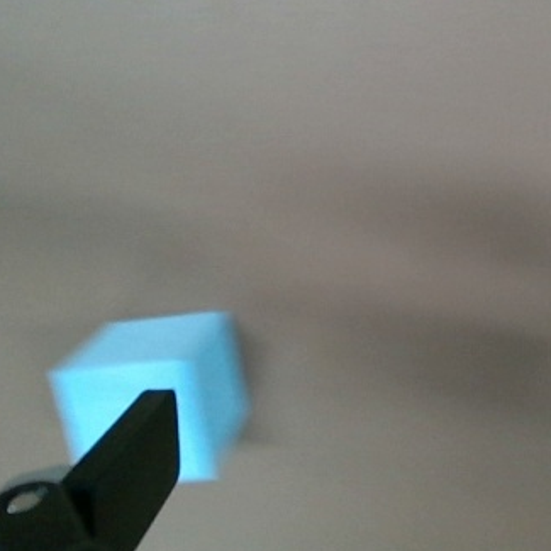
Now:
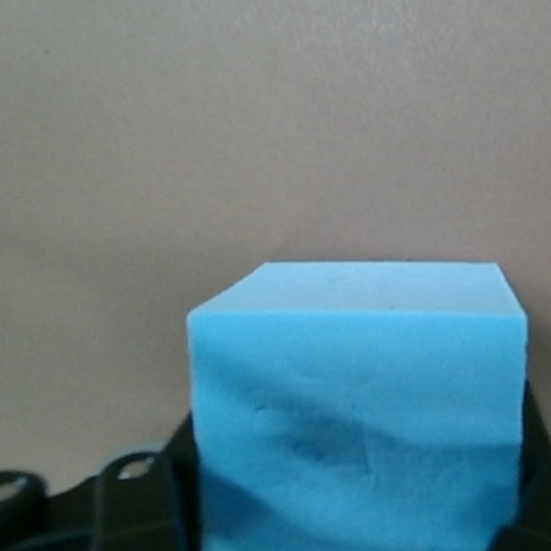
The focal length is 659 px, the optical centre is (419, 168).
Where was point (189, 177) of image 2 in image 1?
[51, 287]
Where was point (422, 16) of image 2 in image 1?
[147, 191]
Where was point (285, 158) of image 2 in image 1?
[97, 271]
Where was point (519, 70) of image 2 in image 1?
[201, 211]
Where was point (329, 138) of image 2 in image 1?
[116, 258]
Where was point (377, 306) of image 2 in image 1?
[120, 355]
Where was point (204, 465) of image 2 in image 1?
on the gripper
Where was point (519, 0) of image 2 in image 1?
[194, 176]
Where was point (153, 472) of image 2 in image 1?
on the gripper
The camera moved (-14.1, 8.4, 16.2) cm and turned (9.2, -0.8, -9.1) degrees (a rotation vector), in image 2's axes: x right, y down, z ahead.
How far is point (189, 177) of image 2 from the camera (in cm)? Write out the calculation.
Match in image 1: (51, 287)
Lens distortion: small
Corrected for the turn = (51, 287) rotated by (-9.2, 0.8, 9.1) degrees = (27, 337)
Shift in x = 27 - 189 = -162 px
Pixels from centre = 27 - 419 = -392 px
Depth = (focal length · move right - pixels from centre · move ahead) / shift = (659 · (-14.1) - (-392) · 16.2) / (-162) = (-9291.9 - (-6350.4)) / (-162) = -2941.5 / (-162) = 18.2 cm
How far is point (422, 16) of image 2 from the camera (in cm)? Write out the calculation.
Match in image 1: (147, 191)
Lens distortion: small
Corrected for the turn = (147, 191) rotated by (-9.2, 0.8, 9.1) degrees = (146, 254)
Shift in x = 146 - 422 = -276 px
Pixels from centre = 146 - 419 = -273 px
Depth = (focal length · move right - pixels from centre · move ahead) / shift = (659 · (-14.1) - (-273) · 16.2) / (-276) = (-9291.9 - (-4422.6)) / (-276) = -4869.3 / (-276) = 17.6 cm
